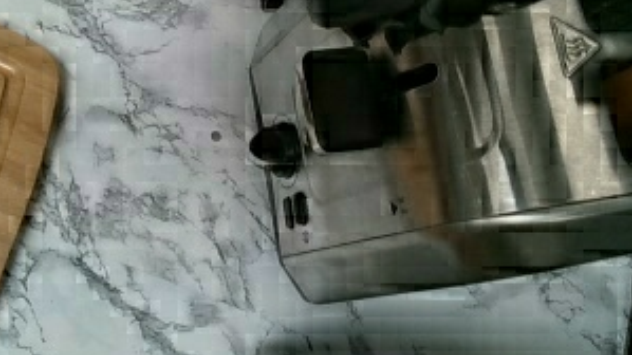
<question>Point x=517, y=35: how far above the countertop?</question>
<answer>7.3 inches</answer>
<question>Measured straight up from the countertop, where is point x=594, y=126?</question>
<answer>7.4 inches</answer>
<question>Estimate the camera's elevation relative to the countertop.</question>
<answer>14.0 inches</answer>
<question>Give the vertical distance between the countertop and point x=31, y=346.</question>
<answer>0.0 inches</answer>
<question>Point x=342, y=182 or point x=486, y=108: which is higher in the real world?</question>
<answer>Point x=486, y=108</answer>
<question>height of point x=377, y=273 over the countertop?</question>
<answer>4.3 inches</answer>
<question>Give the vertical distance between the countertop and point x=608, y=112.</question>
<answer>7.4 inches</answer>
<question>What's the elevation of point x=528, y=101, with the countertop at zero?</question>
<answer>7.2 inches</answer>
